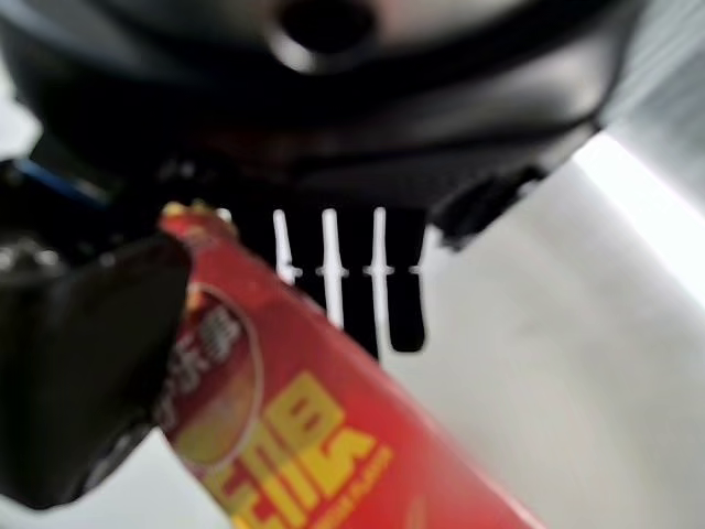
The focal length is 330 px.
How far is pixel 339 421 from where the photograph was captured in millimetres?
76

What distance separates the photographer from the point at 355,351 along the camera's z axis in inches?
3.40

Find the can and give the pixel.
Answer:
(288,430)

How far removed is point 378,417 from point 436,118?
62 mm

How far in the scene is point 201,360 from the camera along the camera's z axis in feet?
0.252

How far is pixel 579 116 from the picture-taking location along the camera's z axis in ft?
0.201

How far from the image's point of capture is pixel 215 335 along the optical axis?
0.081m

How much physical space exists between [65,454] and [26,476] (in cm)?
1.2

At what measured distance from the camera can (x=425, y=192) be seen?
7.8 cm

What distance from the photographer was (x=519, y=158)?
70 millimetres

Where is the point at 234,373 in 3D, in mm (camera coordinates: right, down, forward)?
(-27, 23, 78)

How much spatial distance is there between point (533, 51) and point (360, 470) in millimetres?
84

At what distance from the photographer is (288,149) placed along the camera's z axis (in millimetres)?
62

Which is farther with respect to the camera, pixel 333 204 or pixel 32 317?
pixel 333 204

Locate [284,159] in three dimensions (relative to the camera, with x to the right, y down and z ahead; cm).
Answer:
(-1.3, -2.3, 6.5)

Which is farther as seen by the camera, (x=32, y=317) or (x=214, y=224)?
(x=214, y=224)

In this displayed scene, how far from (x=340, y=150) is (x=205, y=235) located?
40 mm
